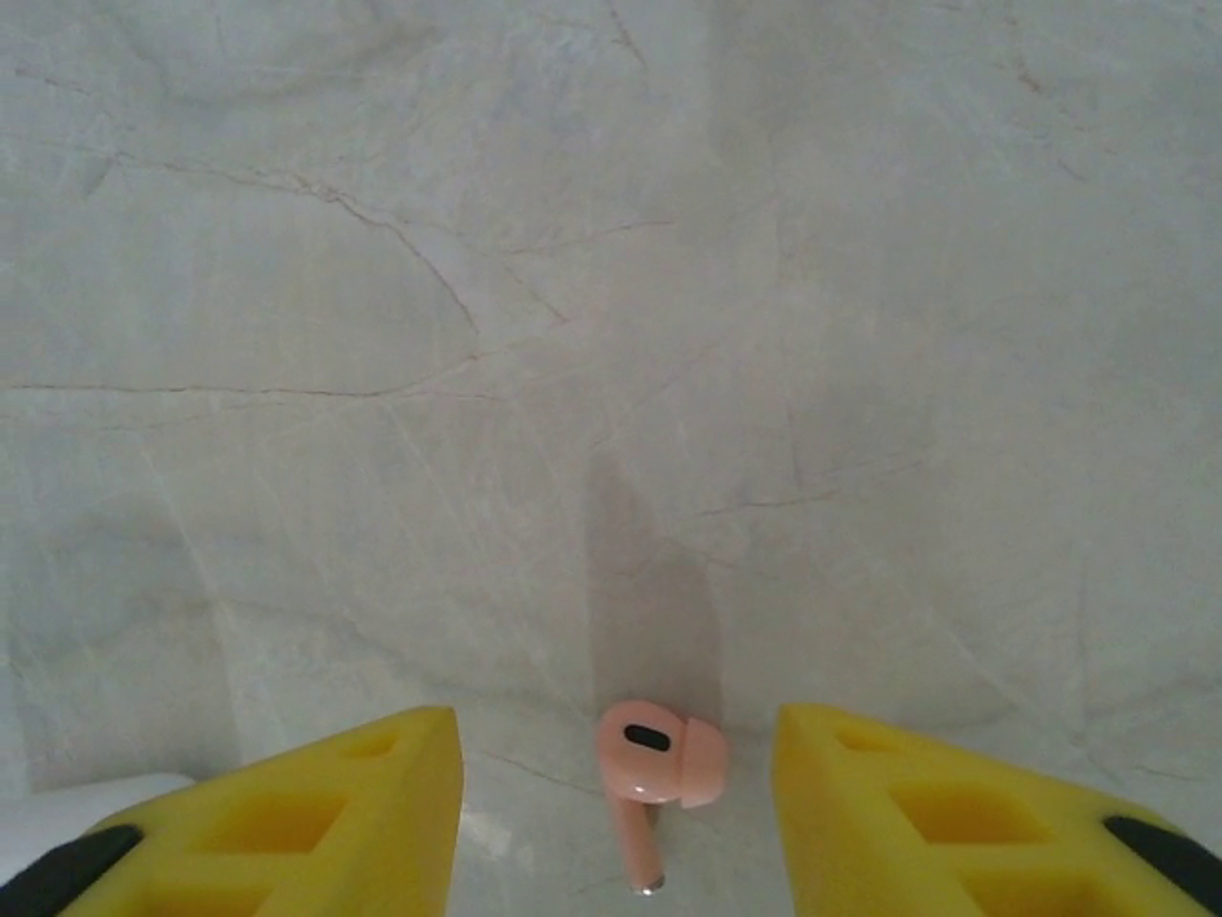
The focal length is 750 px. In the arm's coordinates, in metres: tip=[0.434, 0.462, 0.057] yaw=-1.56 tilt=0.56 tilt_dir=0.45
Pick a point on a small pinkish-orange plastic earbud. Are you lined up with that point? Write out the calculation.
Small pinkish-orange plastic earbud: pixel (659, 759)
Where the gripper would land: (668, 675)
Error right in the picture ≈ 0.001 m
Error up in the picture ≈ -0.010 m
Picture right, in the arm's axes = (cos(yaw), sin(yaw)) = (cos(-1.56), sin(-1.56)) = (0.011, -1.000)
Picture up, in the arm's axes = (-sin(yaw), cos(yaw)) = (1.000, 0.011)
Move = error right · picture right + error up · picture up = 0.001 · (0.011, -1.000) + (-0.010) · (1.000, 0.011) = (-0.010, -0.001) m
New position = tip + move = (0.434, 0.462) + (-0.010, -0.001) = (0.424, 0.461) m
Length of the move = √((-0.010)² + (-0.001)²) = 0.010 m
Lined up (within 0.02 m)? 0.010 < 0.02, so yes
